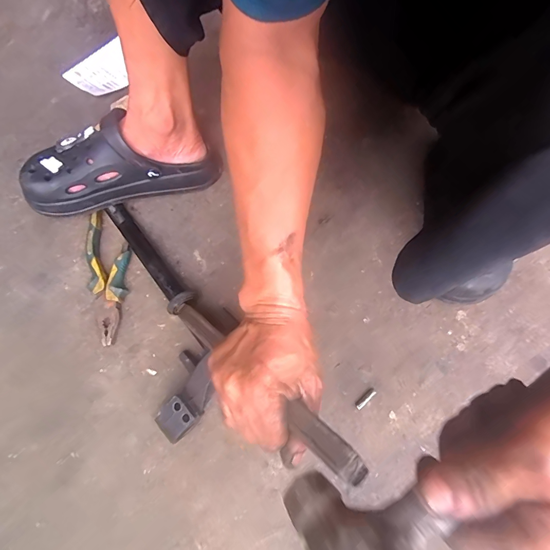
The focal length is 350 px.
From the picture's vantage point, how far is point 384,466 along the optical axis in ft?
1.246

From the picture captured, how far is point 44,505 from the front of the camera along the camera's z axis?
37.3 cm

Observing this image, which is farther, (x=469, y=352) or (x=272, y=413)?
(x=469, y=352)

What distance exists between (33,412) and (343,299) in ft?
1.292

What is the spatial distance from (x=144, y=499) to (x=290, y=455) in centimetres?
22.4

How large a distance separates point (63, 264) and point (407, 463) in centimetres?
49.8

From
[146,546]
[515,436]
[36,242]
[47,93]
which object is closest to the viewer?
[515,436]

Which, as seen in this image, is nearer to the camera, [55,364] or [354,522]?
[354,522]

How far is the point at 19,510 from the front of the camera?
372mm

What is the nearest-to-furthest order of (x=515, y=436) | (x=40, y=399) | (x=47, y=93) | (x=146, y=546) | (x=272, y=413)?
(x=515, y=436) < (x=272, y=413) < (x=146, y=546) < (x=40, y=399) < (x=47, y=93)

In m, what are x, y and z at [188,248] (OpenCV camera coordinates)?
(-0.119, -0.036, 0.484)

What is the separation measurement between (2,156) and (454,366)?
2.373 ft

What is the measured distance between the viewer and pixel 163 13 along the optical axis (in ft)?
1.036

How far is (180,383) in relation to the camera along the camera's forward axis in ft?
1.373

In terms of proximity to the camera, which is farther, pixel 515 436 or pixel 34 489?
pixel 34 489

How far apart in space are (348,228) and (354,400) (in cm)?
22.5

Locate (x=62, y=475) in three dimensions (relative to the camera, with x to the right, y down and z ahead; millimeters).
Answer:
(-232, 219, 384)

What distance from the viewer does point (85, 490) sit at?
37.7cm

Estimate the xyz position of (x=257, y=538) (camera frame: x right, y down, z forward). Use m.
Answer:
(-0.018, 0.270, 0.359)

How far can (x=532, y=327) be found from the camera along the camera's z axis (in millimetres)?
436

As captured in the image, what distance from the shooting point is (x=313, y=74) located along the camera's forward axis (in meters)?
0.266

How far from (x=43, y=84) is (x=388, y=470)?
2.624ft

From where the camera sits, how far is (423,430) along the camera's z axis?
1.282ft
